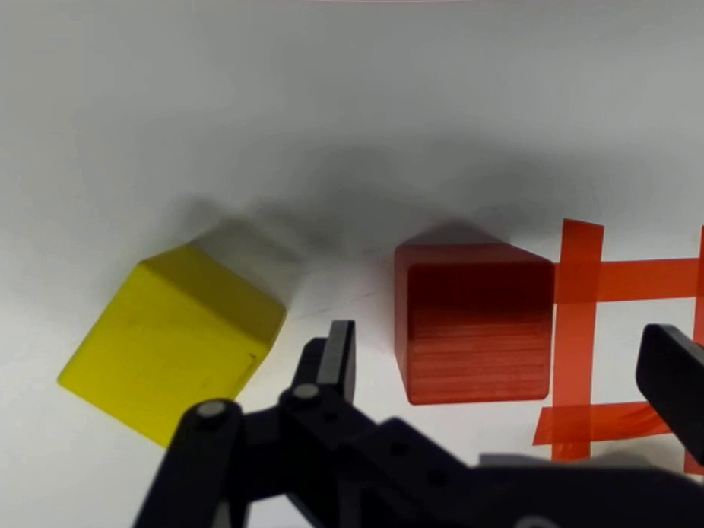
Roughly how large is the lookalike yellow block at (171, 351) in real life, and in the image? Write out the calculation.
Physical size: about 6.4 cm
Opposite edges: (123, 422), (228, 270)
Size in pixels = sqrt((228 - 123)^2 + (422 - 270)^2) = 185 px
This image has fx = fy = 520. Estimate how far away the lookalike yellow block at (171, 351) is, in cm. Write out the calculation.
Depth = focal length * physical size / size in pixels = 520 * 6.4 / 185 = 18.0 cm
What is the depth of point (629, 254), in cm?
22.7
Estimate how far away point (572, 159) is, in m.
0.22
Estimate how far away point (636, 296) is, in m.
0.23
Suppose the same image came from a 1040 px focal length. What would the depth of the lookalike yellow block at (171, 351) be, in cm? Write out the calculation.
Depth = focal length * physical size / size in pixels = 1040 * 6.4 / 185 = 36.0 cm
